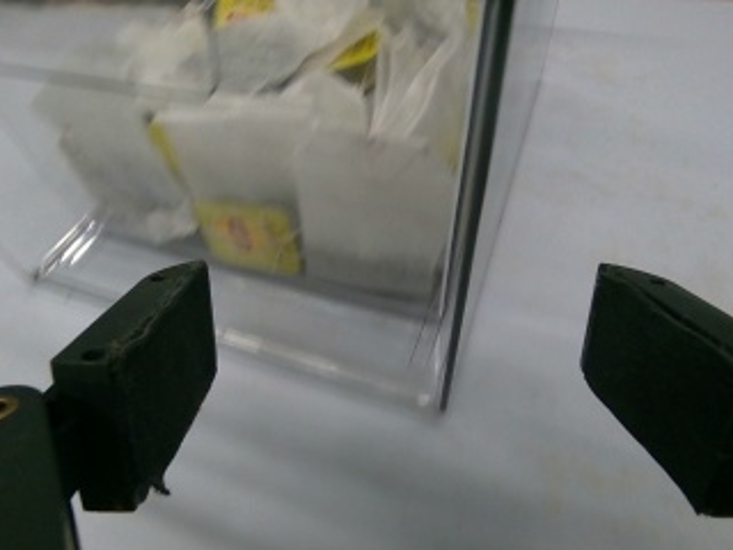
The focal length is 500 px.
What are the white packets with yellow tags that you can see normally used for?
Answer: Brewing tea
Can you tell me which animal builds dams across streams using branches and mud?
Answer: Beavers build dams across streams with branches and mud.
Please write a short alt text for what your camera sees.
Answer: A robot gripper's dark jaws reach toward a clear container of teabags with yellow tags on a pale surface.
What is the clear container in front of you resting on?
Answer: A pale, whitish surface
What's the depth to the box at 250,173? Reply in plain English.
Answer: Approximately 5.1 inches.
